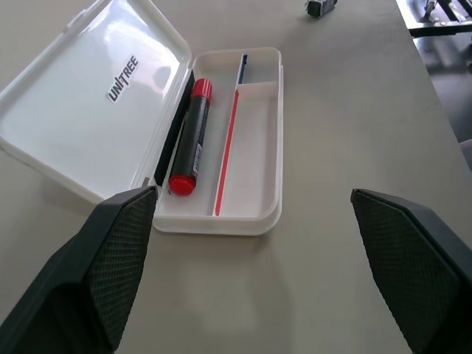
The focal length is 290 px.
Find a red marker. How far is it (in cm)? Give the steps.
Position in the image: (187, 140)
Endpoints: (181, 135), (203, 139)
Size in the image = sqrt((203 - 181)^2 + (139 - 135)^2) = 22 px
Real size ≈ 1.7 cm
Distance from the camera = focal length * real size / size in the image = 290 * 1.7 / 22 = 22.4 cm
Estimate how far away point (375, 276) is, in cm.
8.8
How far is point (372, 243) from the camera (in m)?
0.09
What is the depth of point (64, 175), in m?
0.16
